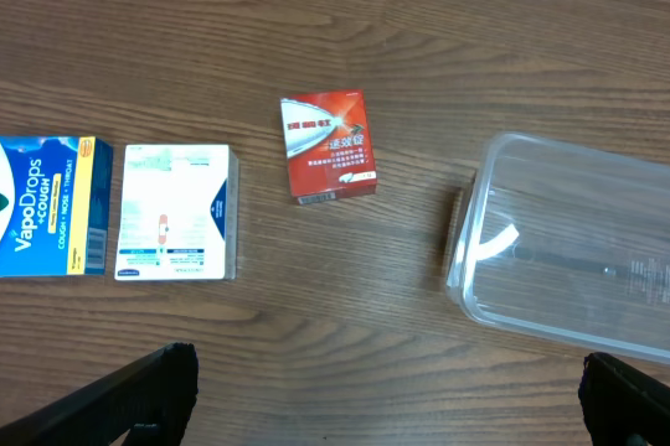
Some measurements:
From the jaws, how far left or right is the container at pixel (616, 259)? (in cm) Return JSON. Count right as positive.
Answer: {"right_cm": 21.2}
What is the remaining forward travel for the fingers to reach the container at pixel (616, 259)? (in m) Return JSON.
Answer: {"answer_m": 0.250}
